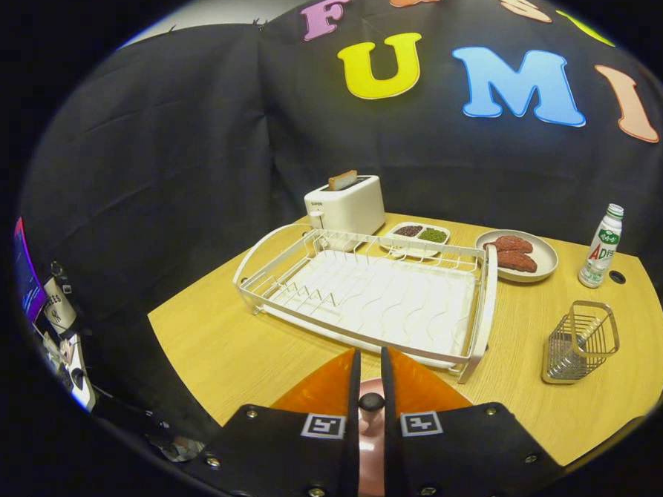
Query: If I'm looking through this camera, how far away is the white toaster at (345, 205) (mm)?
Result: 533 mm
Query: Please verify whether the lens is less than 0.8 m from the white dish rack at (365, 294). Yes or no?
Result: Yes
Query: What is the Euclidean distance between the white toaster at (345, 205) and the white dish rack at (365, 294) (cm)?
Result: 23.2 cm
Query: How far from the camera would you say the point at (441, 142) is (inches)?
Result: 22.9 in
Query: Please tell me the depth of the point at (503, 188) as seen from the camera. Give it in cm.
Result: 52.6 cm
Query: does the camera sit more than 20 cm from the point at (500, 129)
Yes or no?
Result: Yes
